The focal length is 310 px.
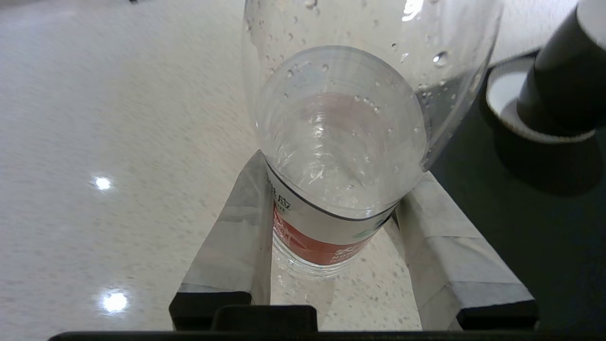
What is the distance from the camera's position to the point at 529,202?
0.256m

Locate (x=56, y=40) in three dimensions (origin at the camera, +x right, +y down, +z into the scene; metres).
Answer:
(-0.316, -0.177, 0.390)

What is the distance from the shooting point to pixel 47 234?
0.842ft

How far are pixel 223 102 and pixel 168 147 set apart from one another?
0.075 m

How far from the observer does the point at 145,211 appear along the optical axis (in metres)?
0.266

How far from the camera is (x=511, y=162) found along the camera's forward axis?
276mm

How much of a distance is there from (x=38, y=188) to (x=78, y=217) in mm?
56

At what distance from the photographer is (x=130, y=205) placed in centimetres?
26.9

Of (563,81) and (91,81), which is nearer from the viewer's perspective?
(563,81)

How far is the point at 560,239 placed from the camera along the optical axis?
0.788 ft

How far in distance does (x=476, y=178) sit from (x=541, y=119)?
0.078m

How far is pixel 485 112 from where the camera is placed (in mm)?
302

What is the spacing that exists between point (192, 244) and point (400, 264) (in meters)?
0.169

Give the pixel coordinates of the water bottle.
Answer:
[331, 189]

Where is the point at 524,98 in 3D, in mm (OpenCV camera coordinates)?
(205, -71, 272)

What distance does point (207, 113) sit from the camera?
32.1 centimetres

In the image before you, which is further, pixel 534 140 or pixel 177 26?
pixel 177 26

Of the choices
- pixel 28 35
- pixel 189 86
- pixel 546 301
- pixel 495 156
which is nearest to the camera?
pixel 546 301
